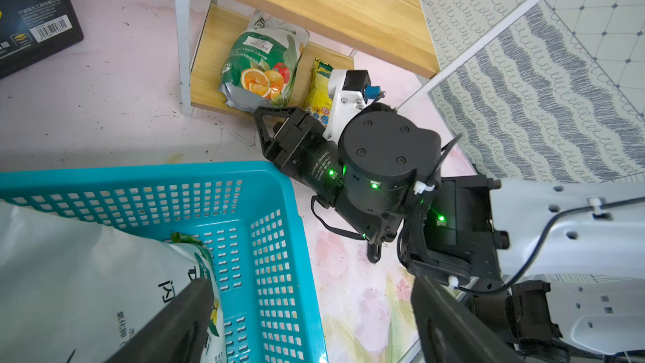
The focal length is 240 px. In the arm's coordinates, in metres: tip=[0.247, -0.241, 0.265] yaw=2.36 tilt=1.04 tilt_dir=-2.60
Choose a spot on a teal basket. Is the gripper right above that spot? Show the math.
Teal basket: at (271, 183)
Where the gripper would land: (236, 297)
Gap right in the picture ~ 0.012 m
Gap up in the picture ~ 0.105 m
Picture right, in the arm's axes = (cos(yaw), sin(yaw)) = (cos(2.36), sin(2.36)) = (-0.710, 0.704)
Picture up, in the arm's axes = (-sin(yaw), cos(yaw)) = (-0.704, -0.710)
Move = gap right * picture right + gap up * picture up = 0.012 * (-0.710, 0.704) + 0.105 * (-0.704, -0.710) = (-0.082, -0.066) m
New position = tip + move = (0.247, -0.241) + (-0.082, -0.066) = (0.165, -0.307) m
Distance to move = sqrt((-0.082)**2 + (-0.066)**2) = 0.105 m
Lined up (within 0.02 m)? 0.105 >= 0.02, so no
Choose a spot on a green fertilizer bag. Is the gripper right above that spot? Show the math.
Green fertilizer bag: at (259, 66)
Where the gripper would land: (236, 297)
Gap right in the picture ~ -0.020 m (measured in the arm's xy plane; from this camera angle, the point appears right of the landing spot)
Gap up in the picture ~ 0.255 m
Picture right, in the arm's axes = (cos(yaw), sin(yaw)) = (cos(2.36), sin(2.36)) = (-0.710, 0.704)
Picture up, in the arm's axes = (-sin(yaw), cos(yaw)) = (-0.704, -0.710)
Move = gap right * picture right + gap up * picture up = -0.020 * (-0.710, 0.704) + 0.255 * (-0.704, -0.710) = (-0.165, -0.195) m
New position = tip + move = (0.247, -0.241) + (-0.165, -0.195) = (0.082, -0.436) m
Distance to move = sqrt((-0.165)**2 + (-0.195)**2) = 0.255 m
Lined up (within 0.02 m)? 0.255 >= 0.02, so no
